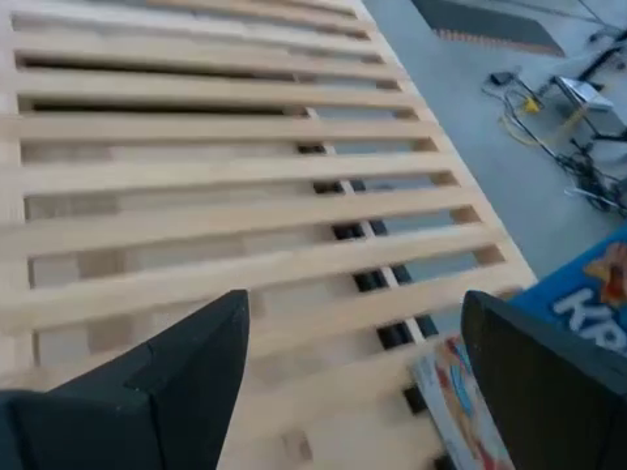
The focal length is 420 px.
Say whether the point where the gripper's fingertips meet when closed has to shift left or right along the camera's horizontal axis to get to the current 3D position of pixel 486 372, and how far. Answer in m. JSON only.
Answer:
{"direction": "right", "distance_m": 0.026}

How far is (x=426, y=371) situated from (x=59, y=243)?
0.147 meters

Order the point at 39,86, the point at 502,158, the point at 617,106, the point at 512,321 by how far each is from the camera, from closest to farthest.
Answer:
the point at 512,321
the point at 39,86
the point at 502,158
the point at 617,106

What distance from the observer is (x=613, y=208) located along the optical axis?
88.19 inches

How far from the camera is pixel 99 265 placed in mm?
159

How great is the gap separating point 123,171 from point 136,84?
0.183ft

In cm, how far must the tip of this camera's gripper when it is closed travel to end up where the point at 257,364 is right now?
6.7

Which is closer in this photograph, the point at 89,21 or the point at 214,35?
the point at 89,21

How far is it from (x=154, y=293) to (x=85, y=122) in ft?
0.291

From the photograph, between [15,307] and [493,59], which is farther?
[493,59]

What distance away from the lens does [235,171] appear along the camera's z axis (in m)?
0.201

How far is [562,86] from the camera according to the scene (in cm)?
261.1

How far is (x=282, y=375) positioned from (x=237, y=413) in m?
0.024

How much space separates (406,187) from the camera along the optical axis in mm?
250

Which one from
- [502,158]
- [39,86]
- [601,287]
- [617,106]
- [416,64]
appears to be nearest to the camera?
[601,287]

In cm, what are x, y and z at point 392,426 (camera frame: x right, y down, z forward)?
(3.1, 7.4, 16.1)

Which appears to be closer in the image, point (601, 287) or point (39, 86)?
point (601, 287)

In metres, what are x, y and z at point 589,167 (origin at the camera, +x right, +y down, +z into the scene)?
(1.574, -0.383, 2.360)

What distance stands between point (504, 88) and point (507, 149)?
0.619 metres

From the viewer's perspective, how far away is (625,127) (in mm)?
2645

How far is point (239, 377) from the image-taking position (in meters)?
0.096

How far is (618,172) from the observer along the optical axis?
2.477 meters

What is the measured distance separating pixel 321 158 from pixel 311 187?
0.72 inches

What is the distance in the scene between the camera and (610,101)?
277.9 centimetres

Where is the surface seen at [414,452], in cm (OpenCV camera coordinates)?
(3.9, 8.3, 15.9)

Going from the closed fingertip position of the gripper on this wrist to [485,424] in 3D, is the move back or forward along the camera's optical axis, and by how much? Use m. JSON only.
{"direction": "forward", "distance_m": 0.032}

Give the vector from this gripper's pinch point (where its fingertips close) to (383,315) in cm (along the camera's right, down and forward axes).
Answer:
(1.9, 1.6, 7.8)
